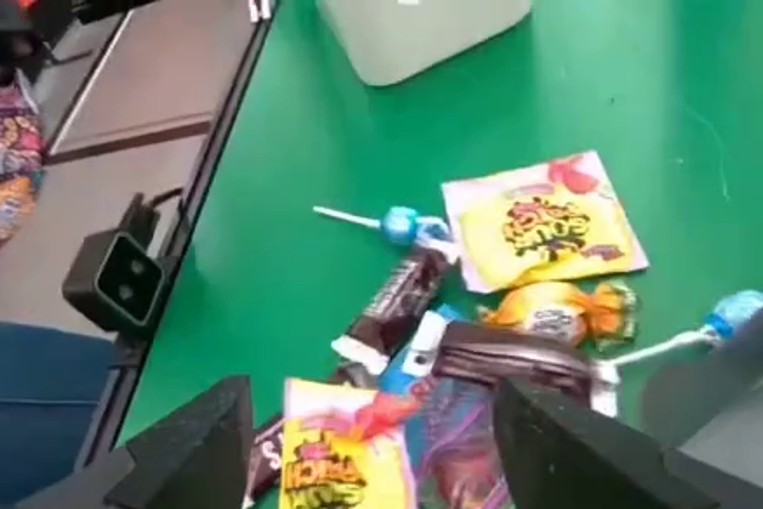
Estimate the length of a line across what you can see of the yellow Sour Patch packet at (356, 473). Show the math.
Physical span ≈ 5.2 cm
Edge pixels: (283, 471), (412, 475)
Span in pixels = √((412 - 283)² + (475 - 471)²) = 129 px
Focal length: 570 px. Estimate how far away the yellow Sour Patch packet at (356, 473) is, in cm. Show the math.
Distance from the camera = focal length × physical span / span in pixels = 570 × 5.2 / 129 = 23.0 cm
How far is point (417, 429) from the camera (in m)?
0.24
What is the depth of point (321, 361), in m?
0.29
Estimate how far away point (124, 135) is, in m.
2.17
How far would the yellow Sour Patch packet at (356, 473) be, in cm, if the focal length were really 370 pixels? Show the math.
Distance from the camera = focal length × physical span / span in pixels = 370 × 5.2 / 129 = 14.9 cm
